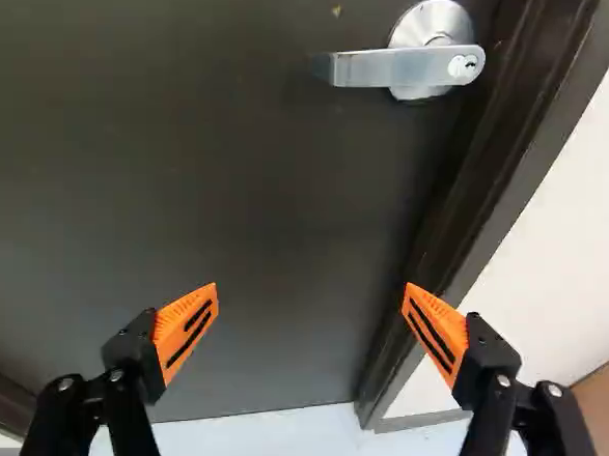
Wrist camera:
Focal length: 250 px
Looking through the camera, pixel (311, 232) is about 0.367 m away.
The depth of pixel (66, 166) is 0.280 m.
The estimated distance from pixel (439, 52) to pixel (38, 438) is 0.300 m.
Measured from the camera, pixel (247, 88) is 0.251 m away.
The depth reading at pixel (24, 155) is 0.269 m.
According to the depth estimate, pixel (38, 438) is 0.078 m from the camera.
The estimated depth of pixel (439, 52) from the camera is 0.186 m.
